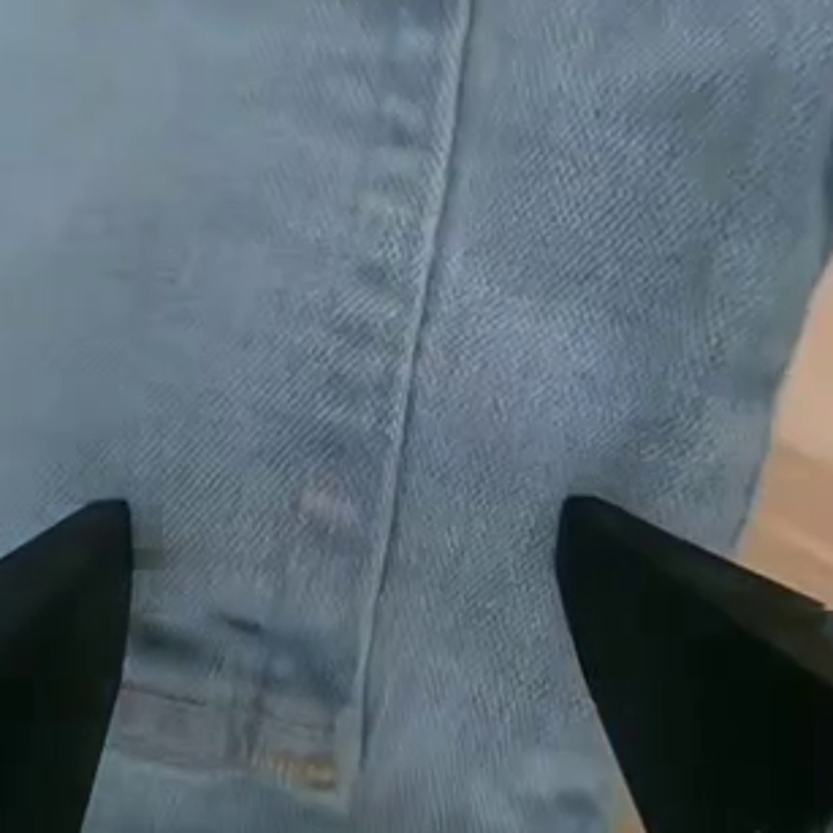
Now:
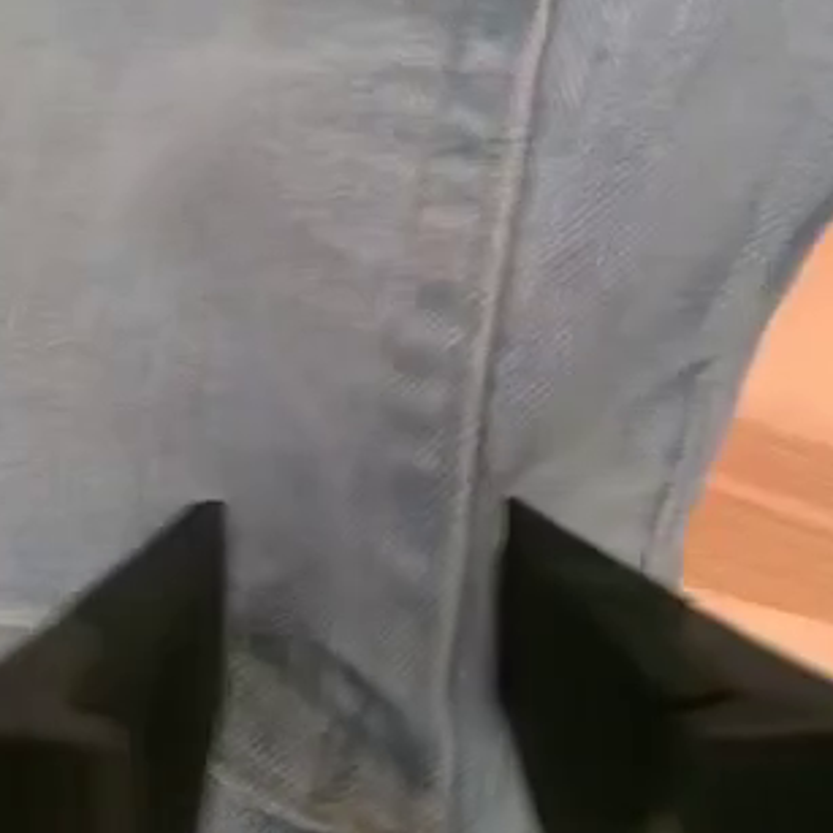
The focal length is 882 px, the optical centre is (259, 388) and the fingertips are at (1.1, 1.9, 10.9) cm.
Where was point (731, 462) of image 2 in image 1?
[797, 508]
